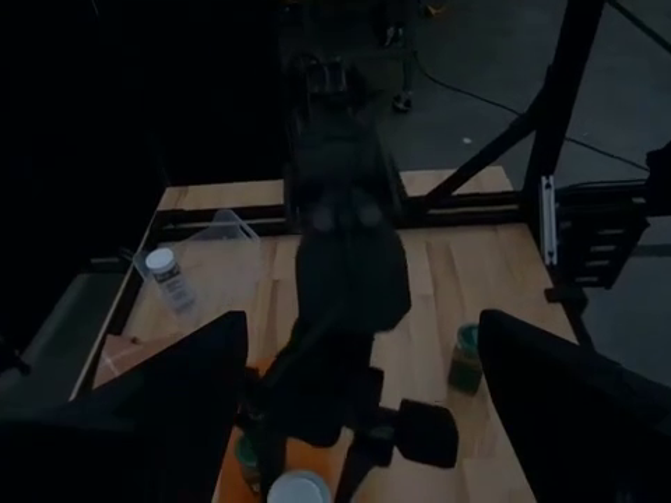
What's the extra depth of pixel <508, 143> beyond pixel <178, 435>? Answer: 68.0 centimeters
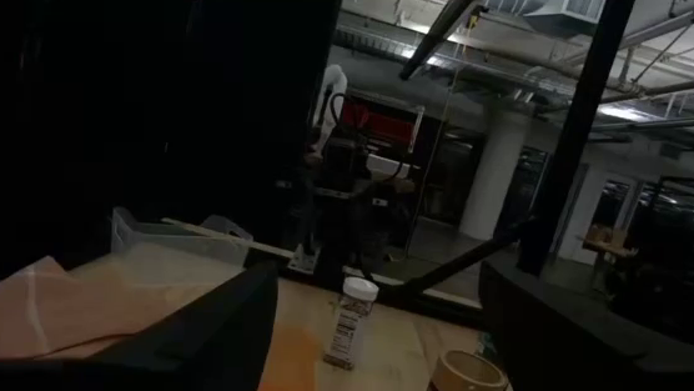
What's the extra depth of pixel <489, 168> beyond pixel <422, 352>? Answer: 448.2 centimeters
